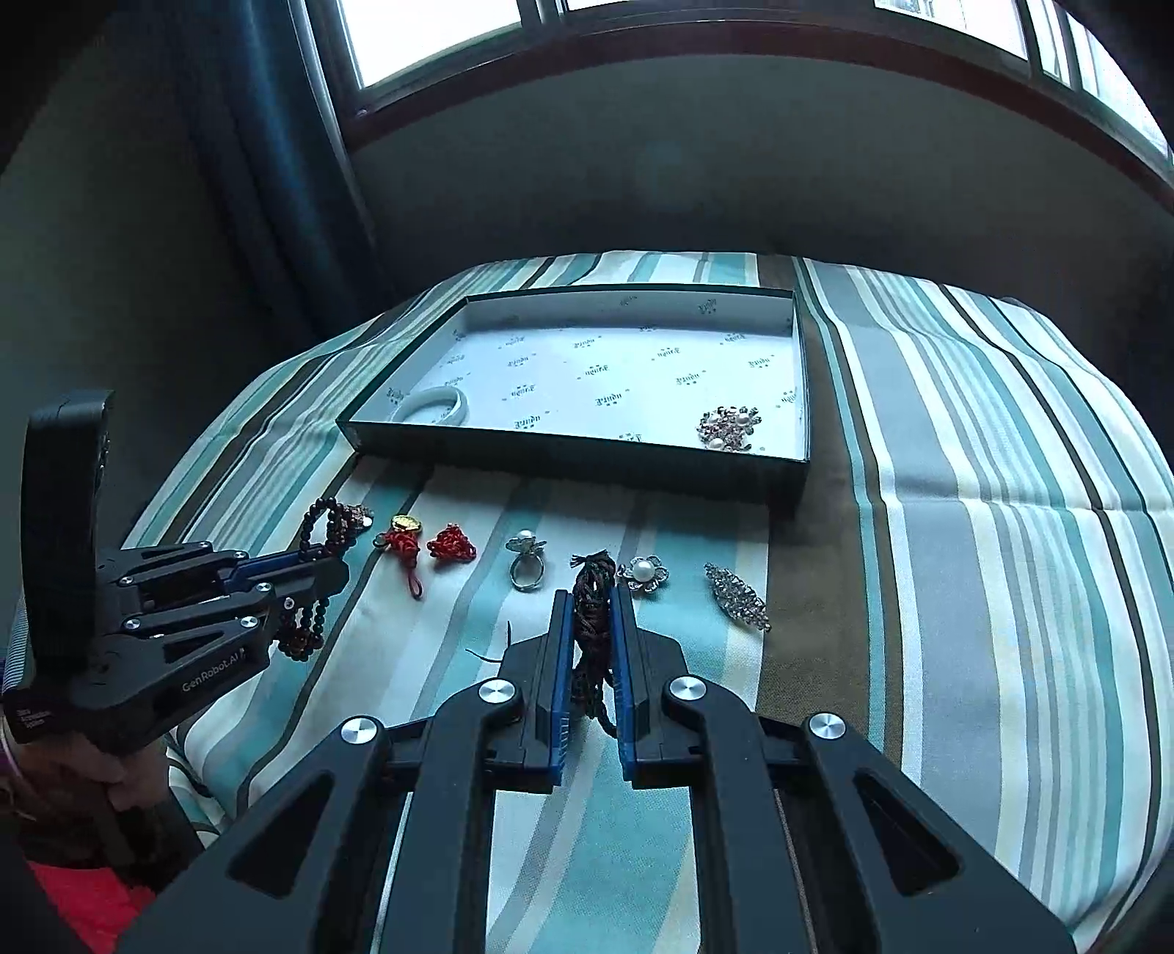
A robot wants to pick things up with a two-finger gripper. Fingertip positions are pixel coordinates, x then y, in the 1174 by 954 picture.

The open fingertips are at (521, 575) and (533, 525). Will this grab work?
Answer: Yes

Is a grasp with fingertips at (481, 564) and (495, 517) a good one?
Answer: No

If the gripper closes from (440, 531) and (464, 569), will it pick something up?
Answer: Yes

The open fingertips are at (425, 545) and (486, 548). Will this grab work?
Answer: No

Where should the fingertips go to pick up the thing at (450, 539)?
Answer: [[435, 588], [467, 509]]

